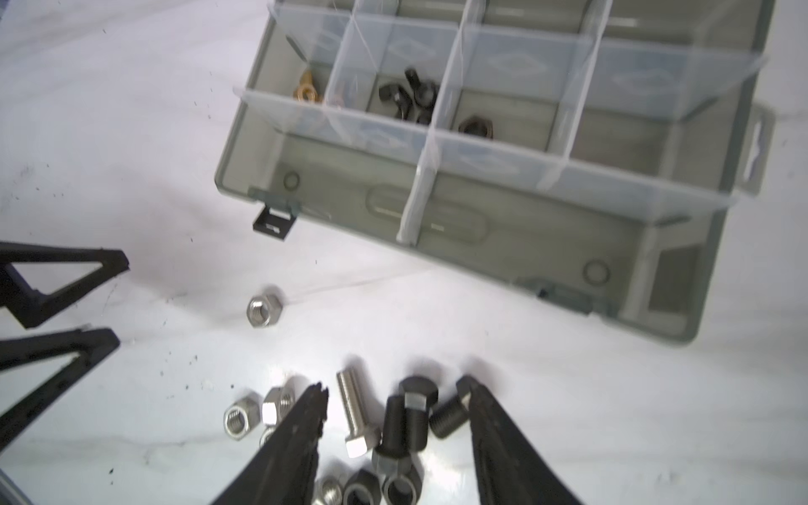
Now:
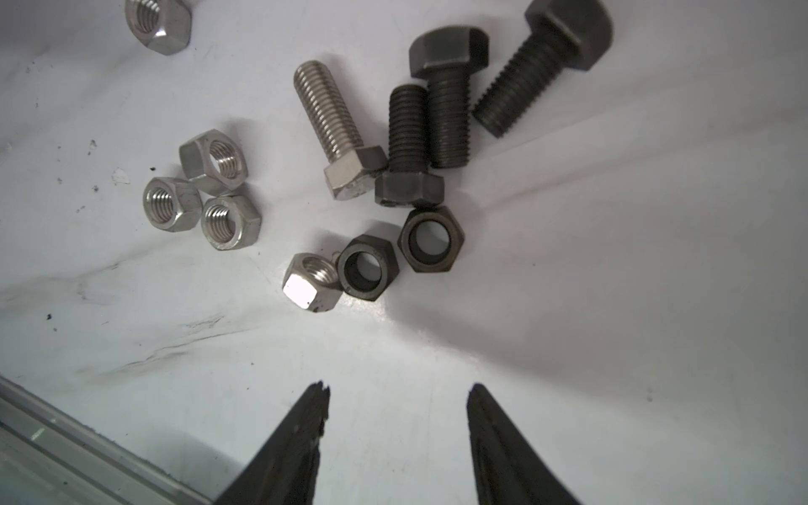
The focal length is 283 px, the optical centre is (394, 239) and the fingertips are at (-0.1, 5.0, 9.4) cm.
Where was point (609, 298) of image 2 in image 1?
out of view
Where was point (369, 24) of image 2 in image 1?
[380, 349]
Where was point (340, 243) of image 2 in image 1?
[346, 471]
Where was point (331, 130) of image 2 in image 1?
[354, 416]
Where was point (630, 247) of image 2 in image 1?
out of view
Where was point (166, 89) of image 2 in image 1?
[256, 343]
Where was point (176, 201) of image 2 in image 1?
[247, 421]
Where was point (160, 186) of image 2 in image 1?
[239, 409]
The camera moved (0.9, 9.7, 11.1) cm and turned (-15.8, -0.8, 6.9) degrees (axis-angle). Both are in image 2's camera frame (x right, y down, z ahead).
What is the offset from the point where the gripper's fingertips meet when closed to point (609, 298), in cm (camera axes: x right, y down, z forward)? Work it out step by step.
In image 1: out of view, so can't triangulate
Estimated depth ≈ 10.8 cm
Right of the camera ≈ 8.2 cm
Down from the camera ≈ 2.1 cm
Offset = (right, down, depth) - fingertips = (8.2, 2.1, 10.8) - (-0.1, 5.0, 9.4) = (8.3, -2.9, 1.4) cm
Between the fingers? no
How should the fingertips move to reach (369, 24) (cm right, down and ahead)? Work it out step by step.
In image 1: (380, 349)
Lens distortion: small, but non-square pixels can throw off triangulation
Estimated depth ≈ 11.2 cm
Right of the camera ≈ -1.0 cm
Down from the camera ≈ -8.0 cm
Offset = (right, down, depth) - fingertips = (-1.0, -8.0, 11.2) - (-0.1, 5.0, 9.4) = (-0.9, -13.0, 1.8) cm
Between the fingers? no
